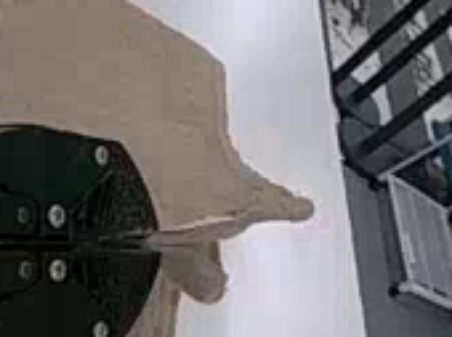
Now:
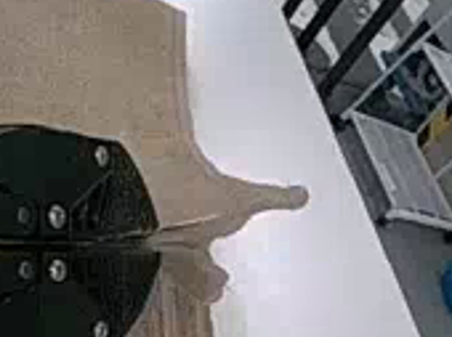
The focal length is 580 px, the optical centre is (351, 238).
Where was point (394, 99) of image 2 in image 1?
[434, 169]
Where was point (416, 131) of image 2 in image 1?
[448, 206]
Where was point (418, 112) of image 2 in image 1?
out of view
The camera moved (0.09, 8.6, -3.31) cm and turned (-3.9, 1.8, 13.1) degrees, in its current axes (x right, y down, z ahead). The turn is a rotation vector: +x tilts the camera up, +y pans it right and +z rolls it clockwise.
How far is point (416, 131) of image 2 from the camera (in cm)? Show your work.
Match in image 1: (448, 206)
Lens distortion: small
Without the rotation = (448, 206) rotated by (3.9, -1.8, -13.1) degrees = (416, 148)
Disparity in y = 148 − 131 = 17 px
Pixels from centre = 148 − 238 = -90 px
Depth = (focal length × move down − pixels from centre × move ahead) / disparity = (580 × 8.6 − (-90) × (-3.31)) / 17 = (4988 − 297.9) / 17 = 4690.1 / 17 = 275.9 cm
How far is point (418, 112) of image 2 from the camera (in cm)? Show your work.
Match in image 1: out of view, so can't triangulate
Depth ≈ 274.7 cm
